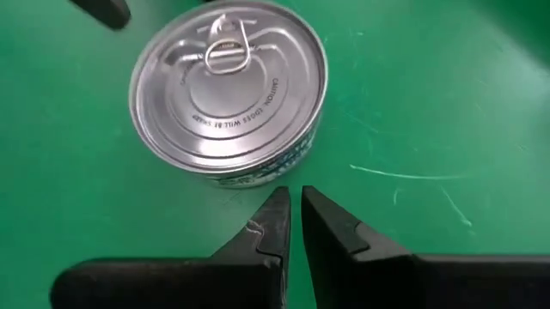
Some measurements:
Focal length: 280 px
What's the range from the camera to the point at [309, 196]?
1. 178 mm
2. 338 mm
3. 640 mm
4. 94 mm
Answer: 4.
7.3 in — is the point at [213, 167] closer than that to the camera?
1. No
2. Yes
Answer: 2.
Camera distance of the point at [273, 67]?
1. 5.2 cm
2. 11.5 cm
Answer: 2.
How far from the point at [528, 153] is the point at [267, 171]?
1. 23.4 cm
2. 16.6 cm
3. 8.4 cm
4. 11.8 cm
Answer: 4.
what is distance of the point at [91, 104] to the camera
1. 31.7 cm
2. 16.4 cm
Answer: 2.
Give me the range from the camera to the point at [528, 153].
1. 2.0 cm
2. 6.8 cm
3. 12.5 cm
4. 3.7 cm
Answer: 3.
